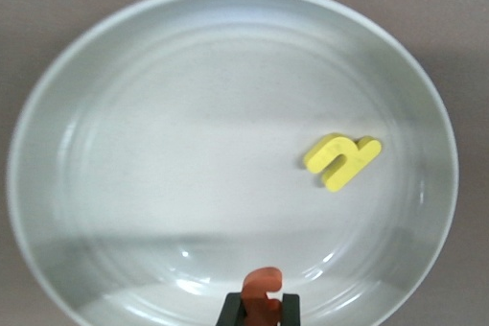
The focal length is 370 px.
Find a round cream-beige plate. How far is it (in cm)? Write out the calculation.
Pixel: (124, 142)
Endpoints: (6, 170), (458, 163)
Span in pixels = sqrt((458 - 6)^2 + (170 - 163)^2) = 452 px
True span: about 18.9 cm
Distance = focal length * true span / span in pixels = 370 * 18.9 / 452 = 15.5 cm
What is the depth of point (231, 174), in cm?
18.0
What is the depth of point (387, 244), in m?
0.203
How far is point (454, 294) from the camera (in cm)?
24.0
